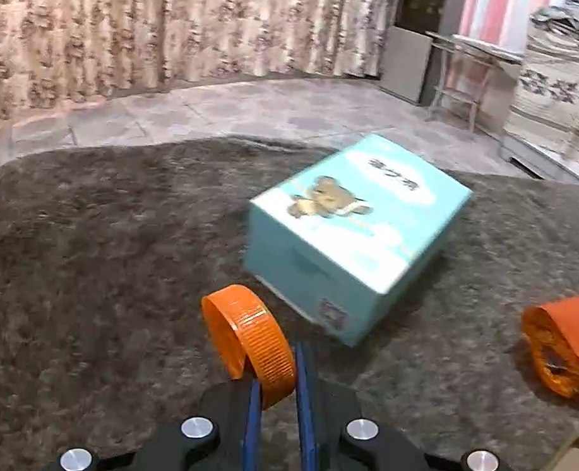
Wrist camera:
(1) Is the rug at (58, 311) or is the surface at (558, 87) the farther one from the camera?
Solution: Of the rug at (58, 311) and the surface at (558, 87), the one with the larger depth is the surface at (558, 87).
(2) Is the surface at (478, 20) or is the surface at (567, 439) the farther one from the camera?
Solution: Of the surface at (478, 20) and the surface at (567, 439), the one with the larger depth is the surface at (478, 20).
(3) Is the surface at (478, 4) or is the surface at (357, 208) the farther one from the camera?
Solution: Of the surface at (478, 4) and the surface at (357, 208), the one with the larger depth is the surface at (478, 4).
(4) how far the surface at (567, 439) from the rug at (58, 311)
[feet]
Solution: Taking depth into account, the surface at (567, 439) and the rug at (58, 311) are 0.8 ft apart.
